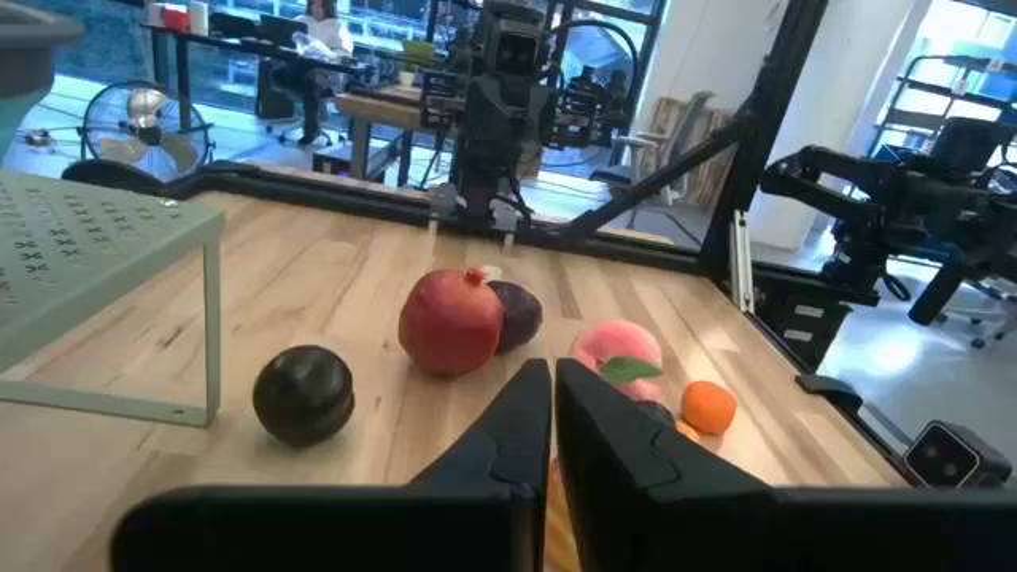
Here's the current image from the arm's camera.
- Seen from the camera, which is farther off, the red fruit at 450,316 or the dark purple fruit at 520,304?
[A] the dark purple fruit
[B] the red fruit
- A
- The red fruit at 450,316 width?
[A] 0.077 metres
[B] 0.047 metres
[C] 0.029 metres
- A
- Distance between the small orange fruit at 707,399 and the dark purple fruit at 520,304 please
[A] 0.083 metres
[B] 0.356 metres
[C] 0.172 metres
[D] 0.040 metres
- C
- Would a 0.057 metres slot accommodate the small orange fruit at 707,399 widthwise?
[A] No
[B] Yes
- B
